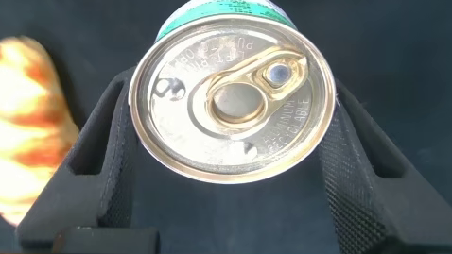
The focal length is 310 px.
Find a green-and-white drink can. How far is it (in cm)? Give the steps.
Location: (233, 106)
Endpoints: (158, 160), (297, 32)
Size in the image = sqrt((297 - 158)^2 + (160 - 32)^2) = 189 px
True size ≈ 6.8 cm
Depth = focal length * true size / size in the image = 310 * 6.8 / 189 = 11.2 cm
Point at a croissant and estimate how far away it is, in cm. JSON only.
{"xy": [13, 138], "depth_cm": 18.9}
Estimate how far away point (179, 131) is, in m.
0.113
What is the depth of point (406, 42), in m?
0.183
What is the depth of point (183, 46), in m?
0.100
